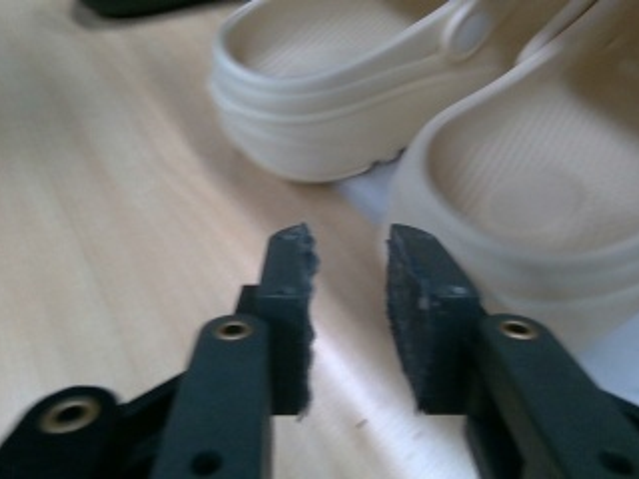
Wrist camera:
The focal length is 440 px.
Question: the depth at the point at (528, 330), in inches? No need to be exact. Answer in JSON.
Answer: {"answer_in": 3}

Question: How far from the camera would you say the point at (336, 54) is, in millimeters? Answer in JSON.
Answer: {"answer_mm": 204}

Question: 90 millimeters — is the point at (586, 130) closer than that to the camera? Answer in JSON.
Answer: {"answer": false}

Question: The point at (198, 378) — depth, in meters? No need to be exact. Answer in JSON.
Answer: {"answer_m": 0.06}

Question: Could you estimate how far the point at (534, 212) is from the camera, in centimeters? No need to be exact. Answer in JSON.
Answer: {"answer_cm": 15}

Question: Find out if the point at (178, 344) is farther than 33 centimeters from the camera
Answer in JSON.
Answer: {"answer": false}

